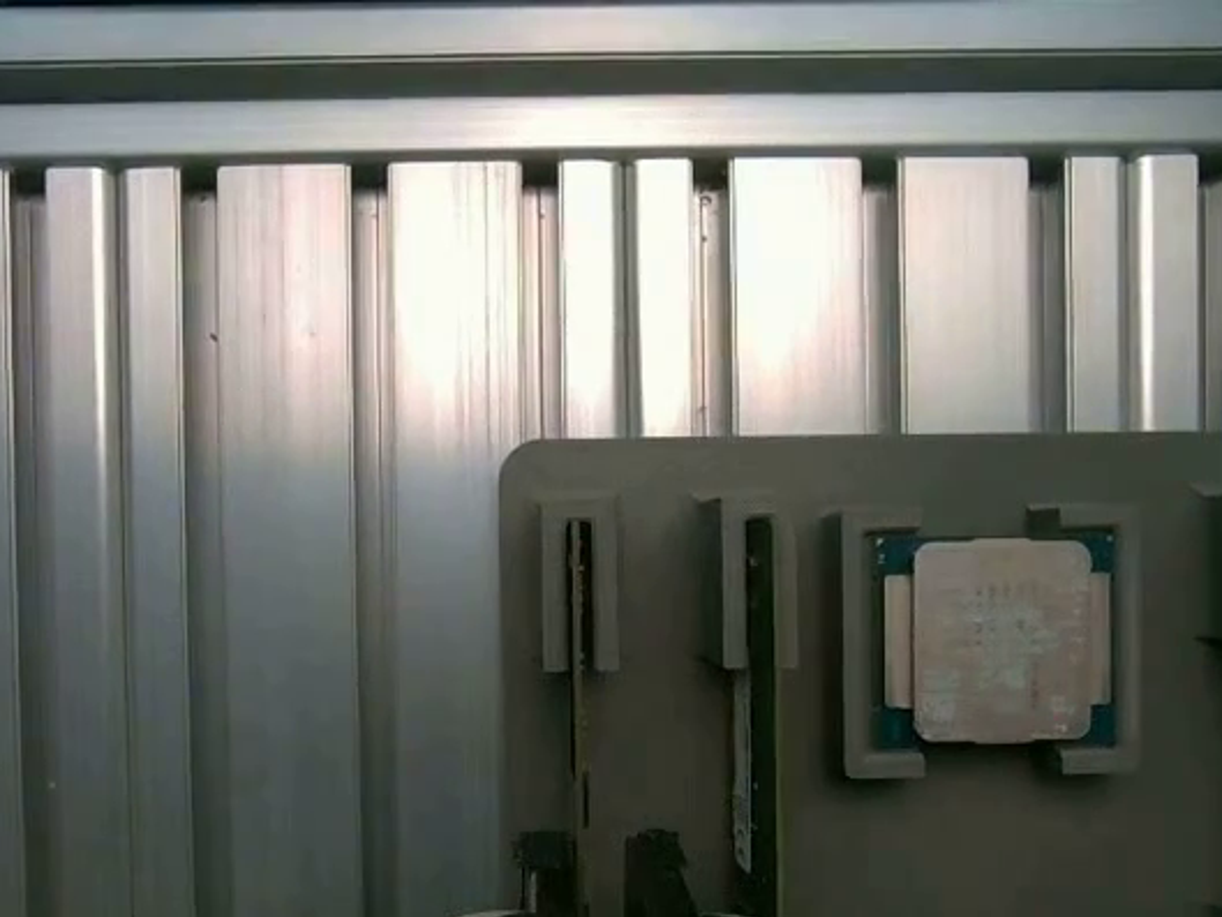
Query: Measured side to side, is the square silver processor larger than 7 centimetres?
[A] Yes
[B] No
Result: B
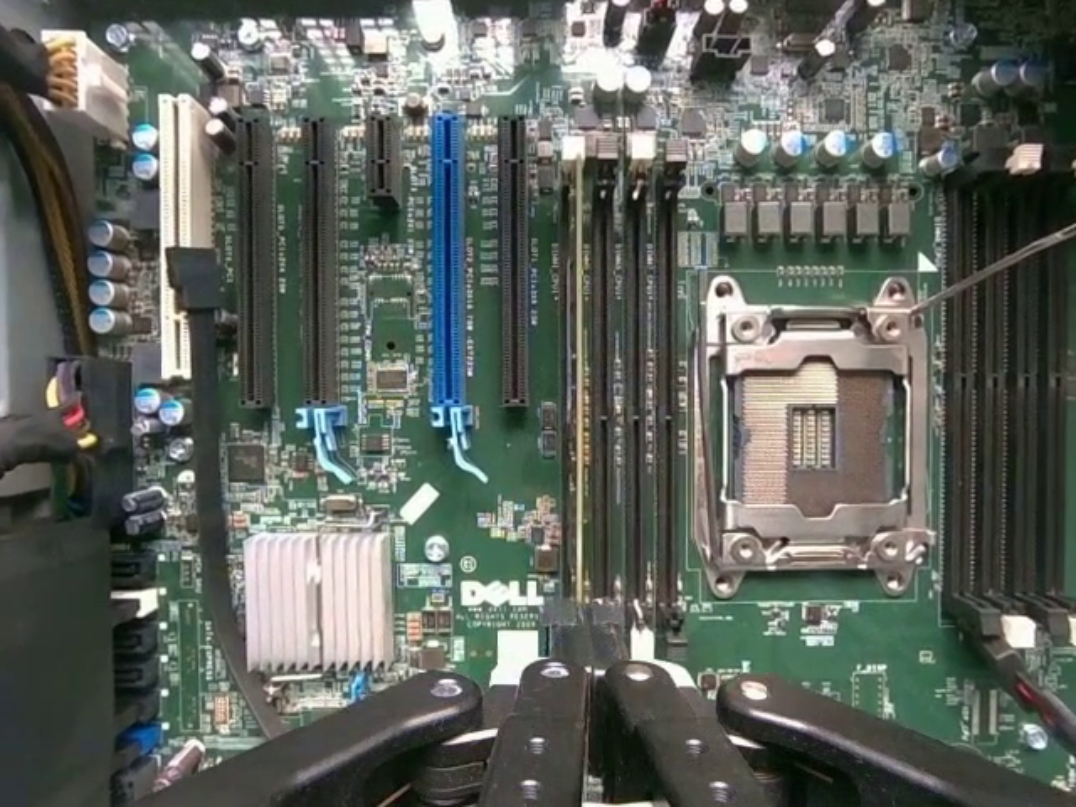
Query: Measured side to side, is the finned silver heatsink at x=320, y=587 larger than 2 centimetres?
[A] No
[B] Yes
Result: B
